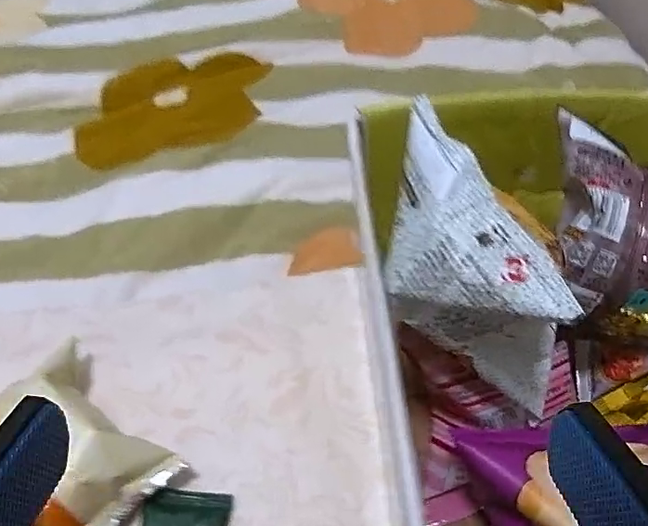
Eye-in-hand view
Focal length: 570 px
Of the point at (120,323) and the point at (117,450), the more distant from the viewpoint is the point at (120,323).
Of the point at (179,335) and the point at (513,295), the camera is closer to the point at (513,295).
From the lens, the point at (206,412) is about 13 inches away.
